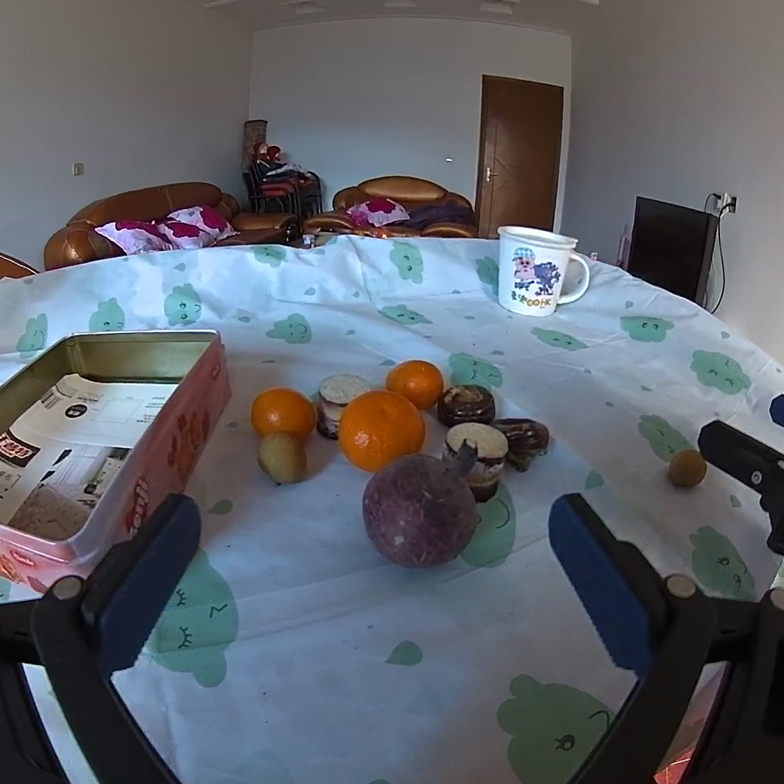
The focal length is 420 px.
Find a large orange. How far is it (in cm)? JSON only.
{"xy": [382, 430], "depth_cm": 21.5}
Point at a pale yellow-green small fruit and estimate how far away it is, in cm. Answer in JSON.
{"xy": [282, 458], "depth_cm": 20.9}
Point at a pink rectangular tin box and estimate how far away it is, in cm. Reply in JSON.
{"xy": [69, 451], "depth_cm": 22.0}
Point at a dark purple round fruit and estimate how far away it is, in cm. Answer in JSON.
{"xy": [419, 513], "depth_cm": 15.3}
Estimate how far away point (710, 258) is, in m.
1.172
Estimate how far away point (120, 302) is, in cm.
41.1
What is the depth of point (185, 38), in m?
2.609
